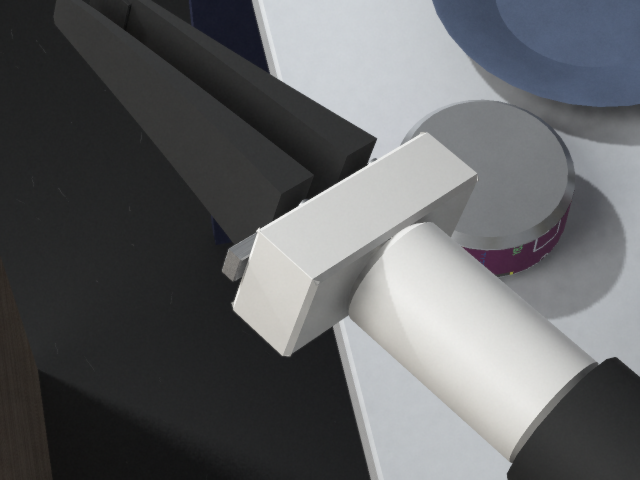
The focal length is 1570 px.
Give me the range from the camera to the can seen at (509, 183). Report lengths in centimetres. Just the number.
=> 73.2
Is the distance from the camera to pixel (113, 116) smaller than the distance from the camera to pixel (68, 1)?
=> no
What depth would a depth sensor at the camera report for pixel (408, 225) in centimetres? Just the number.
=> 49.9
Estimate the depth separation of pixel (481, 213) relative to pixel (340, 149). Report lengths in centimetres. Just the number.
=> 21.0
